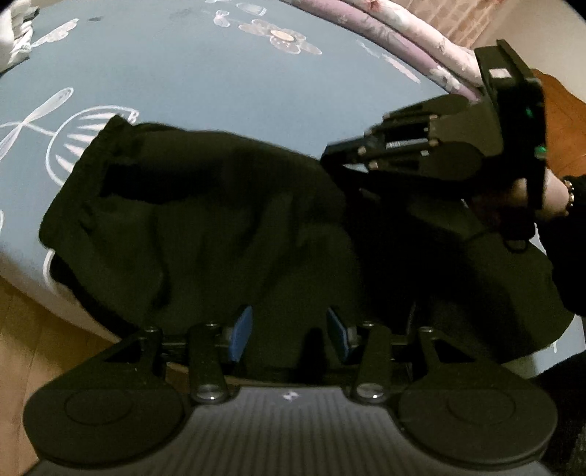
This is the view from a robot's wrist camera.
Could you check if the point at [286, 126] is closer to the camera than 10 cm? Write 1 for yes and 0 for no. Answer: 0
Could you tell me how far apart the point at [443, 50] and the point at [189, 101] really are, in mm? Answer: around 1091 mm
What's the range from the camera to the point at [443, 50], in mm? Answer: around 751 mm
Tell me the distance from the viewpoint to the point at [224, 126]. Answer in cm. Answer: around 23.7 cm
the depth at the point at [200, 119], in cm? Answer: around 23.0 cm
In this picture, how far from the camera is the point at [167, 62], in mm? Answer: around 262 mm
